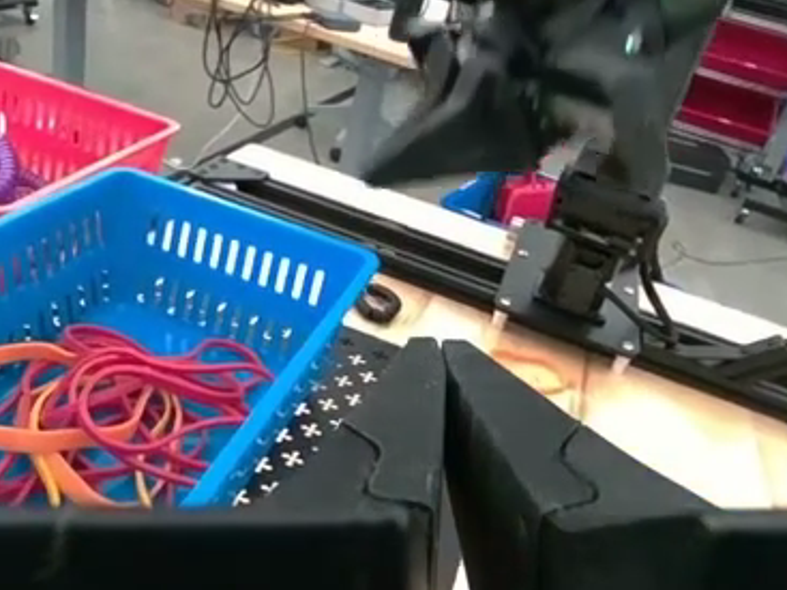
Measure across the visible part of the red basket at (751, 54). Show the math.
Physical size ≈ 26.5 cm
Edges: (749, 79), (764, 28)
Apparent size = sqrt((764 - 749)^2 + (79 - 28)^2) = 53 px
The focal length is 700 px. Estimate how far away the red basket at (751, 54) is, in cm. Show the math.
Depth = focal length * physical size / apparent size = 700 * 26.5 / 53 = 350.0 cm
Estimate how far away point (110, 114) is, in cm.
32.2
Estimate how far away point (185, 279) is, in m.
0.273
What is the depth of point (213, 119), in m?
2.984
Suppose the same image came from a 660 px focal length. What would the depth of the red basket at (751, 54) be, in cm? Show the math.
Depth = focal length * physical size / apparent size = 660 * 26.5 / 53 = 330.0 cm
